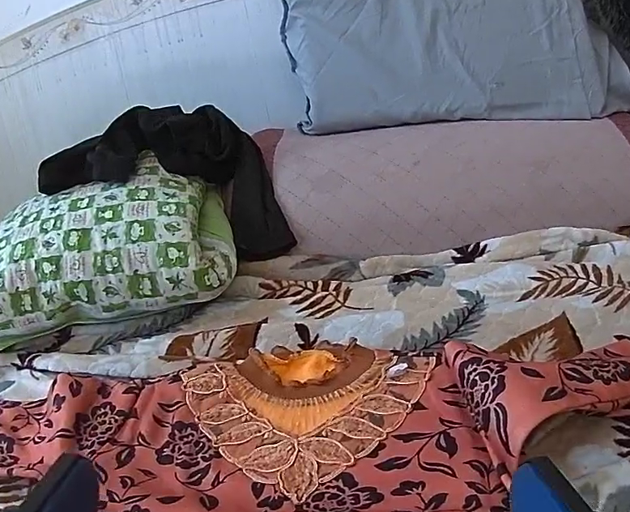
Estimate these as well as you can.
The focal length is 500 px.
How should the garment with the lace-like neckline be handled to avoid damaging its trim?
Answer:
Grip it gently by the plain fabric and avoid pulling on the delicate neckline trim.
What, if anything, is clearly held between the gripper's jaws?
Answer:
Nothing is clearly held
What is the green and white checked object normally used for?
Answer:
It is a pillow, normally used to support the head while resting or sleeping.
I'd like to know the distance between the embroidered orange neckline @ x=304, y=411 and the grey pillow @ x=442, y=31.
Answer:
Best guess: 682 millimeters.
How far into the scene is the green checked pillow @ x=86, y=266, counting from the camera?
Answer:
Roughly 648 millimeters from the viewpoint.
